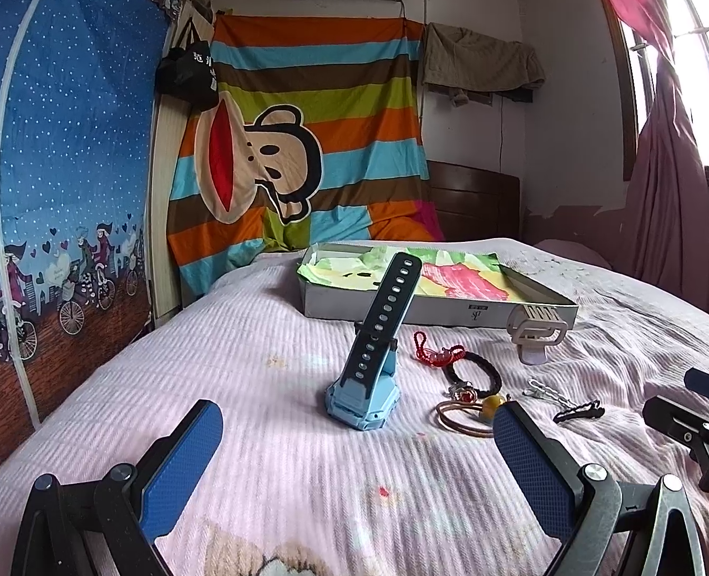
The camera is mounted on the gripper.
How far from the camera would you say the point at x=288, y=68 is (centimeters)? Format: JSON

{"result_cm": 148.9}

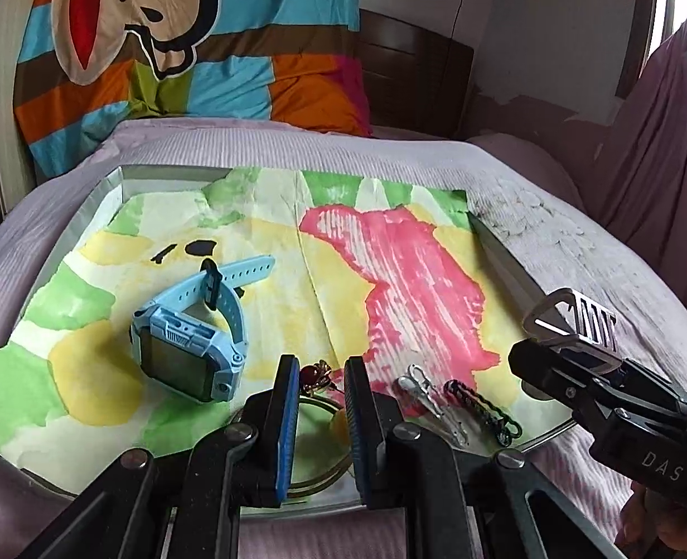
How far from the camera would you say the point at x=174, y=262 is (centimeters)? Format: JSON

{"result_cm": 21.1}

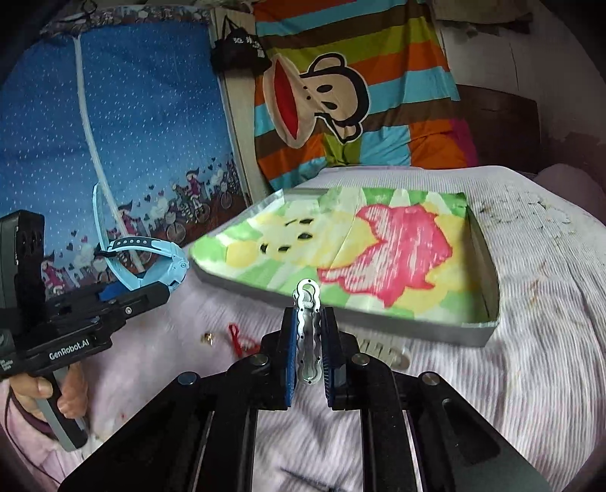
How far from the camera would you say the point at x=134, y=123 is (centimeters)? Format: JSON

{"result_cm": 63.4}

